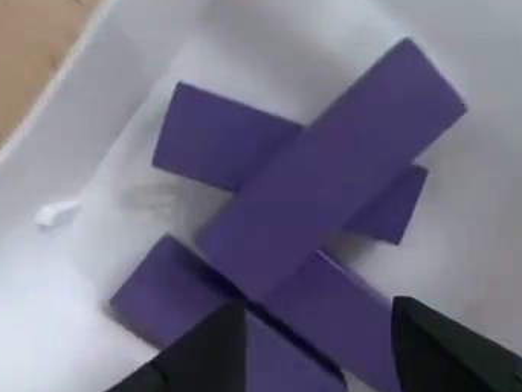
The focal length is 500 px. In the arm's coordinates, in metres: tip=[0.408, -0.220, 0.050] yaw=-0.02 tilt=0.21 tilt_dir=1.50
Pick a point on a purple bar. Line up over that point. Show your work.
Purple bar: at (327, 305)
Where the gripper would land: (312, 277)
Offset right in the picture ~ 0.005 m
Offset up in the picture ~ -0.008 m
Picture right, in the arm's axes = (cos(yaw), sin(yaw)) = (cos(-0.02), sin(-0.02)) = (1.000, -0.020)
Picture up, in the arm's axes = (-sin(yaw), cos(yaw)) = (0.020, 1.000)
Move = offset right * picture right + offset up * picture up = 0.005 * (1.000, -0.020) + (-0.008) * (0.020, 1.000) = (0.005, -0.008) m
Target = tip + move = (0.408, -0.220) + (0.005, -0.008) = (0.413, -0.228) m
Length of the move = sqrt(0.005**2 + (-0.008)**2) = 0.009 m
Lined up before moving (within 0.02 m)? 0.009 < 0.02, so yes
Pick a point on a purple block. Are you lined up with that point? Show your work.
Purple block: at (396, 110)
Where the gripper would land: (312, 277)
Offset right in the picture ~ 0.021 m
Offset up in the picture ~ 0.047 m
Picture right, in the arm's axes = (cos(yaw), sin(yaw)) = (cos(-0.02), sin(-0.02)) = (1.000, -0.020)
Picture up, in the arm's axes = (-sin(yaw), cos(yaw)) = (0.020, 1.000)
Move = offset right * picture right + offset up * picture up = 0.021 * (1.000, -0.020) + 0.047 * (0.020, 1.000) = (0.022, 0.047) m
Target = tip + move = (0.408, -0.220) + (0.022, 0.047) = (0.430, -0.173) m
Length of the move = sqrt(0.022**2 + 0.047**2) = 0.052 m
Lined up (within 0.02 m)? 0.052 >= 0.02, so no
